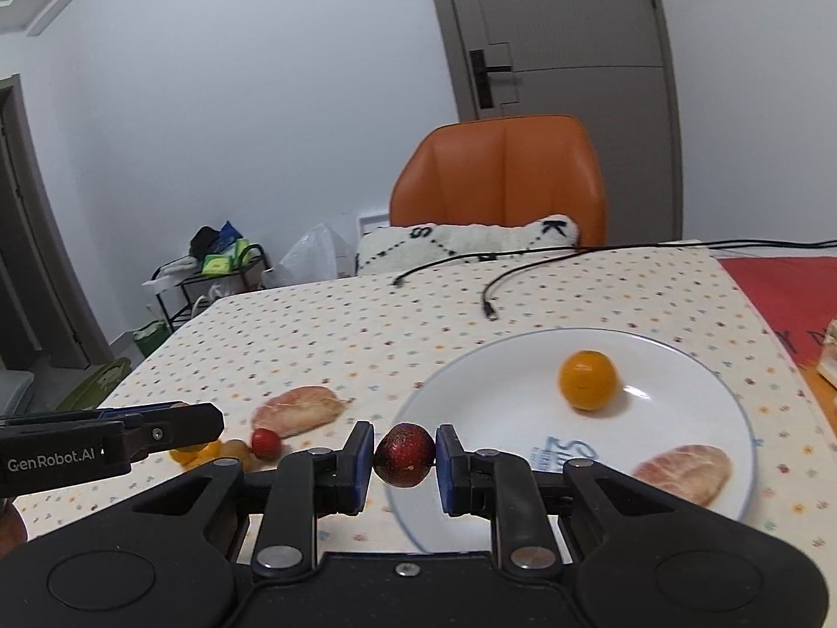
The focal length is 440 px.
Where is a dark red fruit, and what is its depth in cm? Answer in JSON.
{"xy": [402, 460], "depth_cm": 12.0}
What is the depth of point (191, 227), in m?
2.01
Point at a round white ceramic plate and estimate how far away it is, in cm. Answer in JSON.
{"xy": [499, 395], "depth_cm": 29.1}
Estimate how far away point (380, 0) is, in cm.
133.2
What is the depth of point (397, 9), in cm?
134.5
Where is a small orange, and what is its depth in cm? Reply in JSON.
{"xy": [589, 379], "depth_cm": 25.5}
